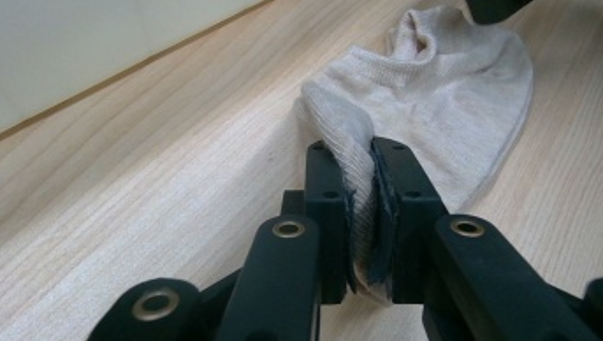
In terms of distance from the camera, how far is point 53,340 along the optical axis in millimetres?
120

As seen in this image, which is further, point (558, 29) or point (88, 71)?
point (558, 29)

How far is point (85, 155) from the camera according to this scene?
155mm

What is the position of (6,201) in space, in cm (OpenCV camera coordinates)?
(-10.5, 1.1, 14.3)

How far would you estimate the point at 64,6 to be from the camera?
138 mm

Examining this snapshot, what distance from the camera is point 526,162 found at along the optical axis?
6.65 inches

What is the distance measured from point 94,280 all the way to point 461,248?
118 millimetres

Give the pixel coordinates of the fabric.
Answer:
(449, 79)

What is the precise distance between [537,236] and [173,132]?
0.514 feet

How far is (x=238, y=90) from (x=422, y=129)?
0.284ft

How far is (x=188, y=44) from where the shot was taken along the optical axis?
0.19 metres

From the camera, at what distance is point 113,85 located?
6.92 inches

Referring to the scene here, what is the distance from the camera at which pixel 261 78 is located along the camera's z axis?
7.31 inches

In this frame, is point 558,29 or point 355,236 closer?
point 355,236

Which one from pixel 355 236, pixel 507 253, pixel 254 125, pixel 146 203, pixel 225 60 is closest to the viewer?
pixel 507 253

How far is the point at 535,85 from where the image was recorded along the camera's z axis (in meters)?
0.20

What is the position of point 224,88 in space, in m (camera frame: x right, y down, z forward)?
(-0.035, -0.038, 0.180)

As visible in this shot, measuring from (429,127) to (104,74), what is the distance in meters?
0.14
